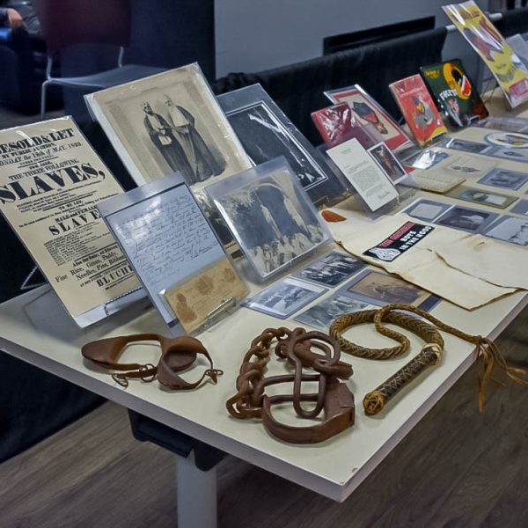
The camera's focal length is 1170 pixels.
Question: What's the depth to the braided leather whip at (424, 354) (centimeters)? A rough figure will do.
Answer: 210

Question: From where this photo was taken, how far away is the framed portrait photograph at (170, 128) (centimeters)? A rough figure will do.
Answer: 249

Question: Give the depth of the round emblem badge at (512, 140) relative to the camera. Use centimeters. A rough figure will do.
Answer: 331

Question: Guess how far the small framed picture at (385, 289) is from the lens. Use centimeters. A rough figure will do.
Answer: 235

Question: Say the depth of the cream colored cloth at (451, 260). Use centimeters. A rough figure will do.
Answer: 243

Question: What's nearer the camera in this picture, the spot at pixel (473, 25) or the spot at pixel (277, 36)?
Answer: spot at pixel (473, 25)

